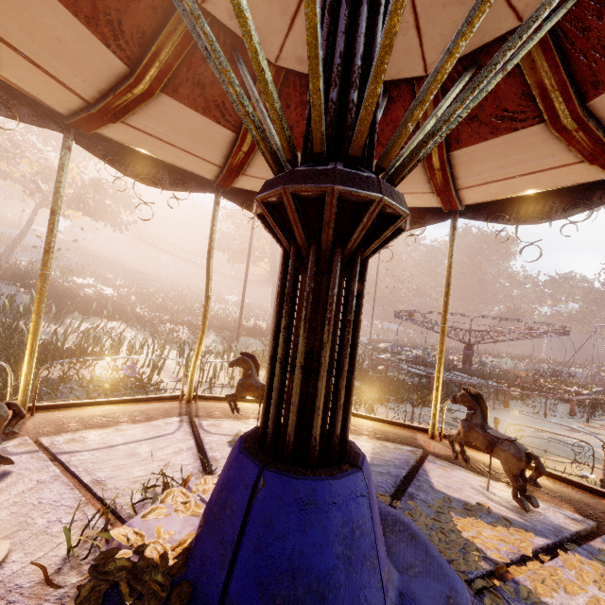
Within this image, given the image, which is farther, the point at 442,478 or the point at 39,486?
the point at 442,478

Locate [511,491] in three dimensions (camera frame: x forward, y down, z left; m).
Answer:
(2.99, 1.86, -2.07)

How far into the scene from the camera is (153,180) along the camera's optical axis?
437 cm

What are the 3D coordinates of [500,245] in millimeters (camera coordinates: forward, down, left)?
(67375, -12738, -44110)

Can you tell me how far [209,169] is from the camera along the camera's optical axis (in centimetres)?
416

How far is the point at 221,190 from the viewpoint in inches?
191

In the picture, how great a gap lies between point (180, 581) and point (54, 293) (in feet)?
77.0

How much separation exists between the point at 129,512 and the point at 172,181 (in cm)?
417

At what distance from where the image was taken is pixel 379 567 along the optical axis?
1186 millimetres

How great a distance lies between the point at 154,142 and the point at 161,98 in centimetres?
85

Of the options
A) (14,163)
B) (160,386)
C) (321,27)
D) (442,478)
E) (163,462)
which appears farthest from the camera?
(14,163)

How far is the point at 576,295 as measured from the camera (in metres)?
68.1

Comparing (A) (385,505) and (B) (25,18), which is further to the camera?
(B) (25,18)

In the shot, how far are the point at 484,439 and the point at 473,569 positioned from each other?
1422 mm

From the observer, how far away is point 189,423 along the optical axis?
403cm

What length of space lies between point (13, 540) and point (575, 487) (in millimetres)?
5179

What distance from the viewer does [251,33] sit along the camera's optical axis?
1.13 m

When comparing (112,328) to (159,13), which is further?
(112,328)

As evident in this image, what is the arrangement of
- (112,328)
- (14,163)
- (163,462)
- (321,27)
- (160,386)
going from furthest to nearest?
(14,163)
(112,328)
(160,386)
(163,462)
(321,27)

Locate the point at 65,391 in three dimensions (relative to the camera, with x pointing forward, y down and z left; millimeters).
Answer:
(7492, 2213, 5865)

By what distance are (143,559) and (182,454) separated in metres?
2.16

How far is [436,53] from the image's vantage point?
253 centimetres

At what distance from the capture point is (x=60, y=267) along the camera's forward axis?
28688 mm
